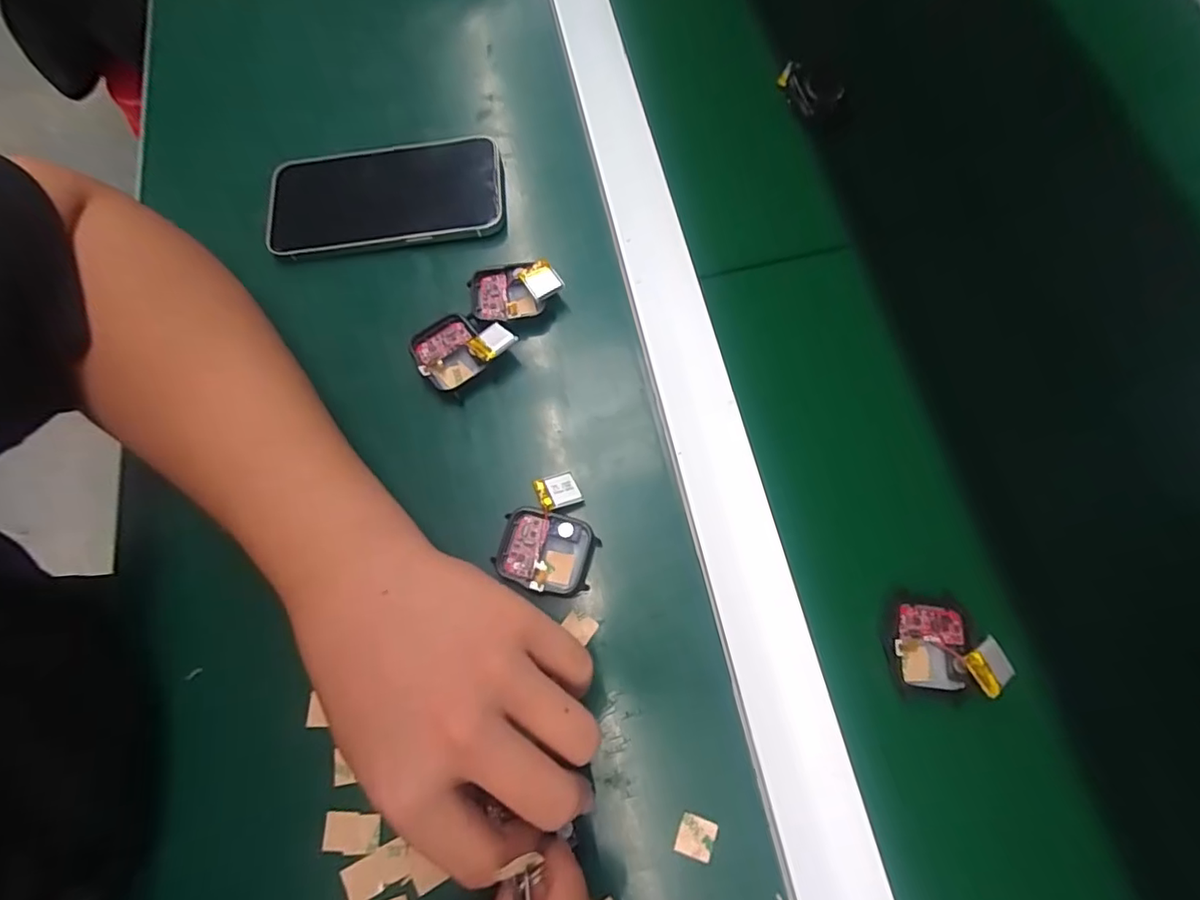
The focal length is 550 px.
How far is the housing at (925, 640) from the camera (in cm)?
25.4
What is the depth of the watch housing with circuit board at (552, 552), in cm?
26.9
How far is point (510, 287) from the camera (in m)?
0.305
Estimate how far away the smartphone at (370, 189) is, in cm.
34.2
